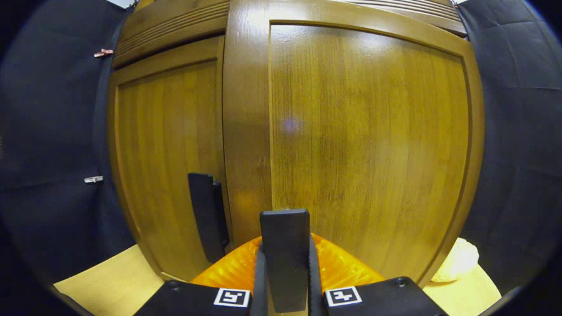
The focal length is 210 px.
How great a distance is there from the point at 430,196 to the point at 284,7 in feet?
0.842

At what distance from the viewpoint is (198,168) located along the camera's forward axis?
231mm

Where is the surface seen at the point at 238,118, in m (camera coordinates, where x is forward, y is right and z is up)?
(0.145, -0.031, 0.033)

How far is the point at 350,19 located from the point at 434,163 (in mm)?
178

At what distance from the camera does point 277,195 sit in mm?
169

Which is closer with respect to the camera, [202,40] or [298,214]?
[298,214]

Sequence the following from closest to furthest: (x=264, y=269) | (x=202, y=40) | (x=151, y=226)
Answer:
(x=264, y=269) → (x=202, y=40) → (x=151, y=226)

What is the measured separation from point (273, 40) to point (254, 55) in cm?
2.2

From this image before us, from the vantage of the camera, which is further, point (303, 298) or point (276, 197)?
point (276, 197)

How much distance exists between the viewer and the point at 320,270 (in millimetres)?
89

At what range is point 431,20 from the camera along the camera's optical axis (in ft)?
0.449

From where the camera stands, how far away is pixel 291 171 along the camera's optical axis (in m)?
0.166

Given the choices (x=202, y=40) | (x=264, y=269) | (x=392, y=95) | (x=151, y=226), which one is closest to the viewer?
(x=264, y=269)

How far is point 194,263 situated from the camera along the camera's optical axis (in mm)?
297

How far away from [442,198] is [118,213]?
3.549 ft

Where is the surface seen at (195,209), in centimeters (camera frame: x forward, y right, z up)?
(22.7, -10.4, -7.3)

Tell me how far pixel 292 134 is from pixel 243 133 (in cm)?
3.8

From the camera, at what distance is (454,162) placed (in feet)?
0.548

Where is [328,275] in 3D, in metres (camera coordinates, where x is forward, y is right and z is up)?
(0.083, 0.023, -0.067)

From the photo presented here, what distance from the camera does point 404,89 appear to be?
5.83 inches

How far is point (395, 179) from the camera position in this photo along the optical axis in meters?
0.172

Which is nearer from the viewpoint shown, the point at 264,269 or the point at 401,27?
the point at 264,269

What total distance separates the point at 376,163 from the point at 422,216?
10.9 cm
